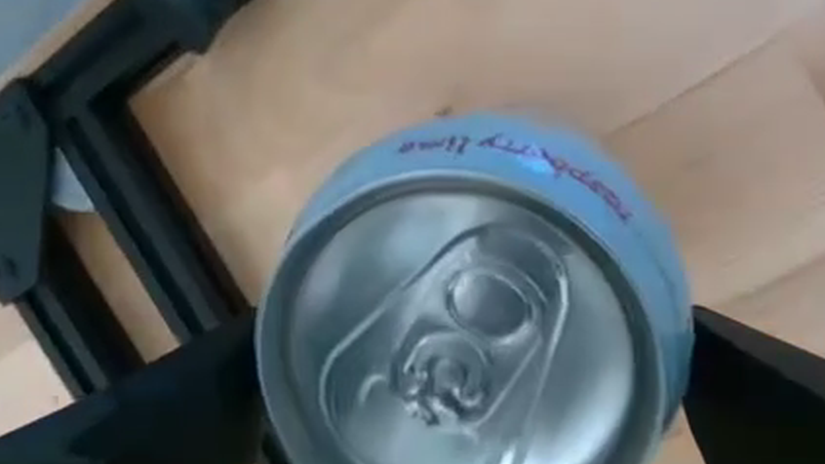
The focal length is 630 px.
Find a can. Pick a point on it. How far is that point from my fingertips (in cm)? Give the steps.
Where the fingertips would meet: pixel (466, 333), depth ≈ 11.0 cm
Can: pixel (472, 330), depth ≈ 8.3 cm
Ahead = object depth - fingertip depth = 8.3 - 11.0 = -2.7 cm
Right of the fingertips ≈ -0.2 cm
Down from the fingertips ≈ -0.5 cm
Distance = sqrt(ahead^2 + right^2 + down^2) = sqrt((-2.7)^2 + (-0.2)^2 + (-0.5)^2) = 2.8 cm
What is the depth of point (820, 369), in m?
0.08
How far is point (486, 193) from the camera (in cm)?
7.9
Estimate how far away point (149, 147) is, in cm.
23.0
